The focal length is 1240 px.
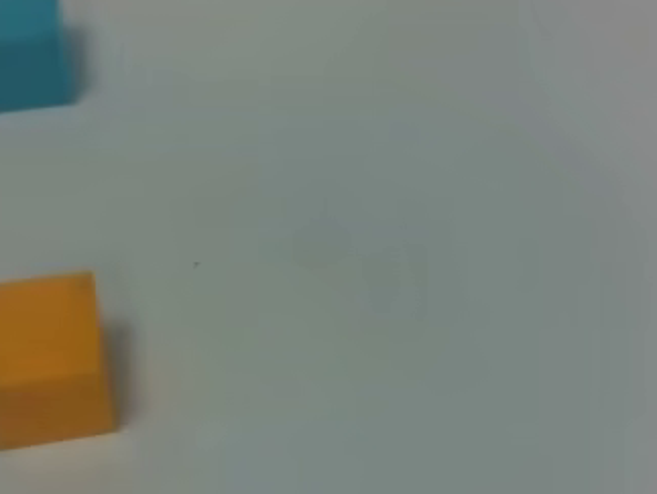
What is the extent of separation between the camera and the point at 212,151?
0.49 meters

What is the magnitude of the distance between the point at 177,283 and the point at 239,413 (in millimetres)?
61

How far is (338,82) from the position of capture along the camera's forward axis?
0.52 meters

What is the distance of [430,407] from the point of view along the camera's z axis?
0.41 metres

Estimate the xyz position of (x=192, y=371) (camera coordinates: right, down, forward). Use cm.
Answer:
(-4.7, 4.3, 42.1)

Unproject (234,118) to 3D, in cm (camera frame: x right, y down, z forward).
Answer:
(-3.8, -5.2, 50.3)

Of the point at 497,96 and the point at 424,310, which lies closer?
the point at 424,310

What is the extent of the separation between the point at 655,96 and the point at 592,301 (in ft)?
0.38

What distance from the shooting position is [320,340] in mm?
431

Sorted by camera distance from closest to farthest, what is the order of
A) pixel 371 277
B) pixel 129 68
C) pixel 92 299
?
pixel 92 299
pixel 371 277
pixel 129 68

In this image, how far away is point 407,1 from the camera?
0.56 meters

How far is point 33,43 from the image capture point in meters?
0.47

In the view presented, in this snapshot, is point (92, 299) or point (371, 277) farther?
point (371, 277)

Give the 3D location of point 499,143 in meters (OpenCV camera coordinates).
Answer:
(0.068, -0.041, 0.499)

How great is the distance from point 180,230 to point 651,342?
0.17m

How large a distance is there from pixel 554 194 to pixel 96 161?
0.18 metres

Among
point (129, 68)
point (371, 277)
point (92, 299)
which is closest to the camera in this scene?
point (92, 299)

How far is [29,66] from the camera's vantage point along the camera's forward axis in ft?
1.57

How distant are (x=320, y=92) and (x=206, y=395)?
0.513 feet

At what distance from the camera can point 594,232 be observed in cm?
46.9

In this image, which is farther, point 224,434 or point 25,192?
point 25,192

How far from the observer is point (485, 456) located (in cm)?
40.3

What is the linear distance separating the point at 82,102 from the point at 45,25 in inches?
1.74
